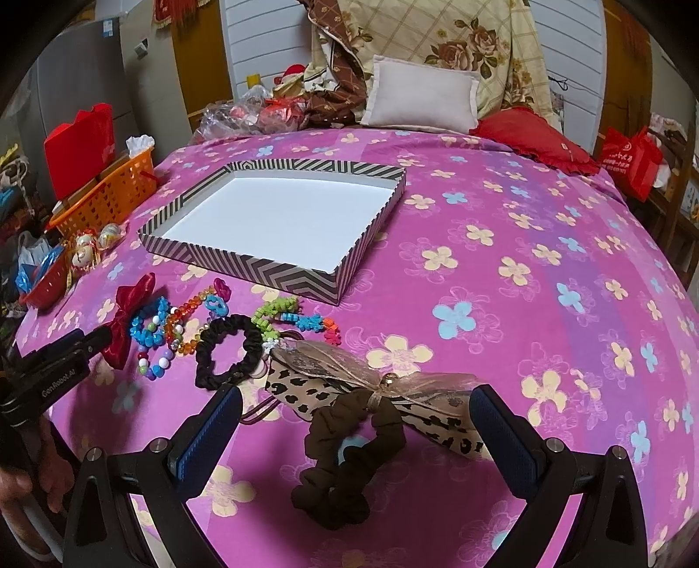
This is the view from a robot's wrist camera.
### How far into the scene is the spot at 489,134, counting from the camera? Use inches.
23.7

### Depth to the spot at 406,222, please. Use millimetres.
300

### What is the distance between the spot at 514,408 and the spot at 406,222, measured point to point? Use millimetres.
230

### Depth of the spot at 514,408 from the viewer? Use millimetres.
155

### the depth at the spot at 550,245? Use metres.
0.269

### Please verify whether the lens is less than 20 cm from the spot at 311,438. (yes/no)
Yes.

